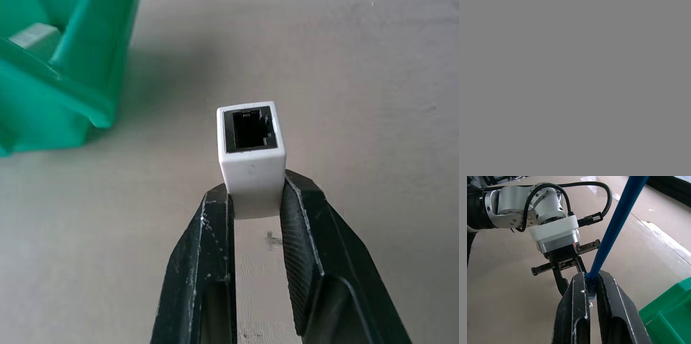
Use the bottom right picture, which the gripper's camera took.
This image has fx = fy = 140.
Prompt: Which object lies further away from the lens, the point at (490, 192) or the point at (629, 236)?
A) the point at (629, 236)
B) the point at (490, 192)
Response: A

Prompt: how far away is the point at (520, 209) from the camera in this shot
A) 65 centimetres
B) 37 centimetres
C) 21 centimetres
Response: C

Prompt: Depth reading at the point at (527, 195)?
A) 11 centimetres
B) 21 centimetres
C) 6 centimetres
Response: B

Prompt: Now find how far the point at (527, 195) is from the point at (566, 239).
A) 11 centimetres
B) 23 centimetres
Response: A

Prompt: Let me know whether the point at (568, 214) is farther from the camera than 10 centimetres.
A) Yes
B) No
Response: A

